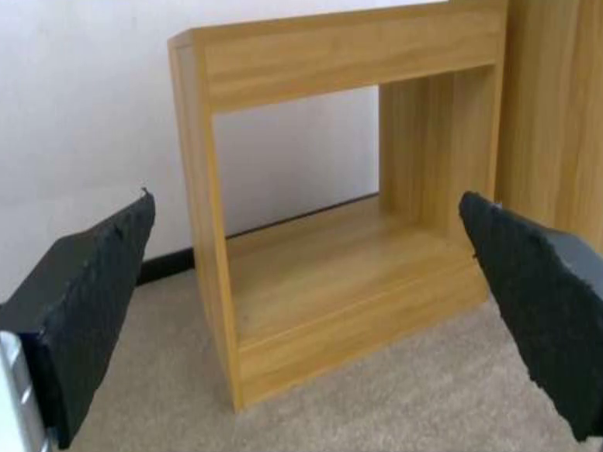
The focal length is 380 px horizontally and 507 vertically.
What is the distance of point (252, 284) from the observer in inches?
31.25

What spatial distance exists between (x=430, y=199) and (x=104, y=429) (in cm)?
75.9

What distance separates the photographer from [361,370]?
710 millimetres

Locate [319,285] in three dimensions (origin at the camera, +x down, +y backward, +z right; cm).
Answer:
(8.9, -76.9, 3.6)

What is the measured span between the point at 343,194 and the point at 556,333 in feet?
3.687

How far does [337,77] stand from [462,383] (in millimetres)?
437

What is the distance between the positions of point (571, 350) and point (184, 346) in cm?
80.6

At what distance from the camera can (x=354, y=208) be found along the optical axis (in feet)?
3.522

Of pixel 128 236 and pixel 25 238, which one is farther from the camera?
pixel 25 238

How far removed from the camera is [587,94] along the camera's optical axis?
2.060 feet

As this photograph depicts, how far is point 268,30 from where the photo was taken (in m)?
0.535

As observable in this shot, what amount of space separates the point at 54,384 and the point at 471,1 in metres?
0.747

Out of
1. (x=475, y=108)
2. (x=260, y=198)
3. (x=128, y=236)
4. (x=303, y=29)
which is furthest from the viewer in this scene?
(x=260, y=198)

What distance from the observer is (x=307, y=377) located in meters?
0.703

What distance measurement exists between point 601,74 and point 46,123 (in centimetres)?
109.1

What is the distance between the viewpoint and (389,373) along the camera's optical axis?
69.6 cm

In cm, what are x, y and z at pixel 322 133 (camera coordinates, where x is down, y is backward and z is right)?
(-20.9, -113.0, 6.3)

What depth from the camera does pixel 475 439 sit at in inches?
22.47

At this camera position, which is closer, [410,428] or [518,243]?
[518,243]

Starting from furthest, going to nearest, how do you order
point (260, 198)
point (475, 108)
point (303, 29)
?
point (260, 198)
point (475, 108)
point (303, 29)

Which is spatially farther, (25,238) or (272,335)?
(25,238)

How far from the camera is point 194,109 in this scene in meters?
0.563

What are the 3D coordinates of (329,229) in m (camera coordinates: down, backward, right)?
(0.006, -0.973, 0.071)
